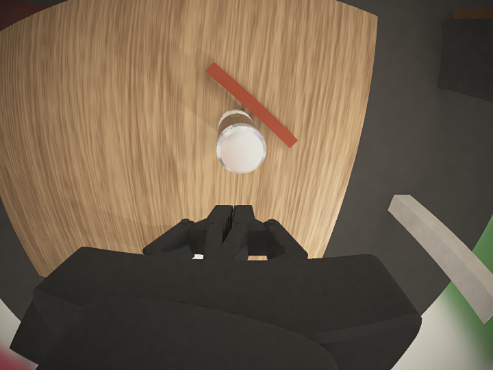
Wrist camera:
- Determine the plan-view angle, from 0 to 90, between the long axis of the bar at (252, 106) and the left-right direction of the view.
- 43 deg
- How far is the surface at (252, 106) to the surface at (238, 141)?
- 12.5 cm
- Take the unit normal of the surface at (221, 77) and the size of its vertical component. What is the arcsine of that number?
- 90 deg
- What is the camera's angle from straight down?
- 28 deg
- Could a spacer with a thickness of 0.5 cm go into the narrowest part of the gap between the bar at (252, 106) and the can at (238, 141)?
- yes
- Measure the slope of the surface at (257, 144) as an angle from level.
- 0 deg
